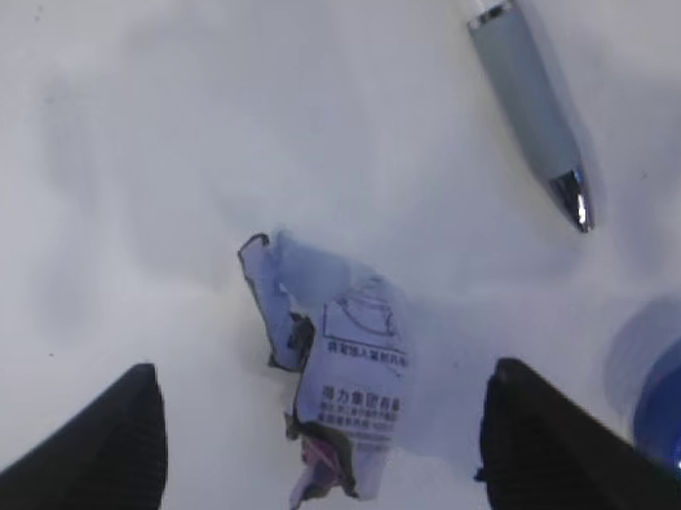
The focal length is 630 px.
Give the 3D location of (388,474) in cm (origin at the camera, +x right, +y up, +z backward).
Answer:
(1.3, -6.1, -17.9)

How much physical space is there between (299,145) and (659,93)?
0.09 meters

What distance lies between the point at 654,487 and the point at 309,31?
0.12 m

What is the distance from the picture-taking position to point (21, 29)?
0.497 ft

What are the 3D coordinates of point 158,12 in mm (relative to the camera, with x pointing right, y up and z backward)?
(-43, 58, -150)

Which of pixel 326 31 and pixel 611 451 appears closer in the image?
pixel 611 451

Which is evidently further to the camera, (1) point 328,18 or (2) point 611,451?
(1) point 328,18

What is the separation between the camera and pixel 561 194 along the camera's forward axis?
150mm

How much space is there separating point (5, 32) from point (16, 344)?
0.08 meters

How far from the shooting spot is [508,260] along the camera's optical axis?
163mm

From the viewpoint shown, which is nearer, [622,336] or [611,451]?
[611,451]

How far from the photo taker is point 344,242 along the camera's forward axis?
163 mm

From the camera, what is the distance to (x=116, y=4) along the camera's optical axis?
5.89 inches

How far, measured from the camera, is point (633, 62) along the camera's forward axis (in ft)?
0.49

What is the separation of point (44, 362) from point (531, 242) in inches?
5.27

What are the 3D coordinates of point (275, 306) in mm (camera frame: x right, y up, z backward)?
(-15, -12, -148)

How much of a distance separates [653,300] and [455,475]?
0.07m

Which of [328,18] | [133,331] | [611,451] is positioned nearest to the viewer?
[611,451]

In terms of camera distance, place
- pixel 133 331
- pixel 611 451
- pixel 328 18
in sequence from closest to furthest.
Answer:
pixel 611 451, pixel 328 18, pixel 133 331

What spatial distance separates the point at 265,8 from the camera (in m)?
0.15

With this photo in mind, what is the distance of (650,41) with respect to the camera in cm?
15.0

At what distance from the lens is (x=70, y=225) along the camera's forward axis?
0.16 m

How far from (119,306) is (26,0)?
78 mm
